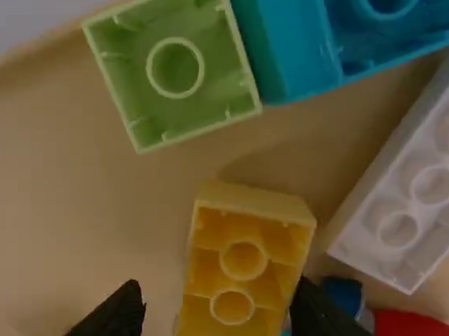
Input: To line the upturned yellow block located at (244, 260) up vertically with the green block located at (175, 69) in the picture, must the upturned yellow block located at (244, 260) slide to the left?
Output: Yes
Input: Which would be the incorrect pick if the instruction was 'take the one on the left in this view', the green block located at (175, 69) or the upturned yellow block located at (244, 260)?
Output: The upturned yellow block
Input: If a level laser beam moves upward across the image from its bottom, which of the white block located at (414, 202) or the green block located at (175, 69) does it cross first?
Output: The white block
